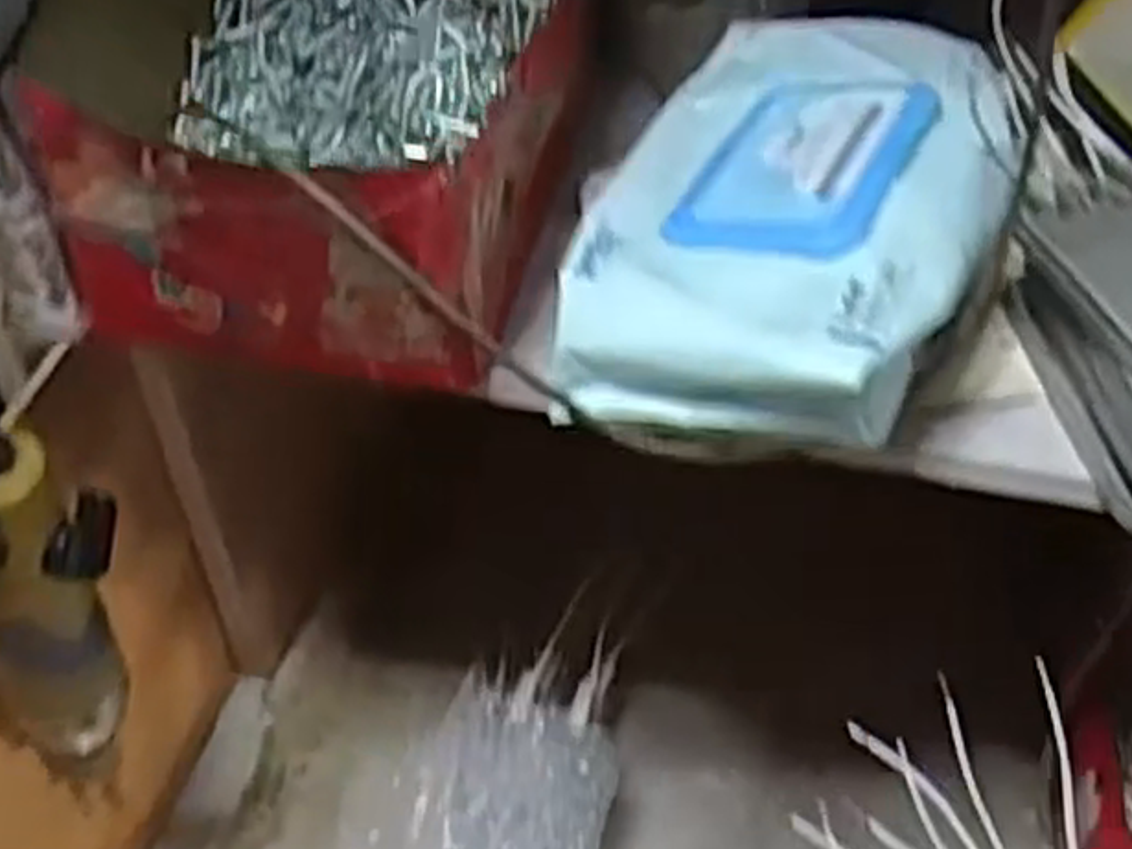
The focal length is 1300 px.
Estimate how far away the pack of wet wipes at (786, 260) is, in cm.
40.4
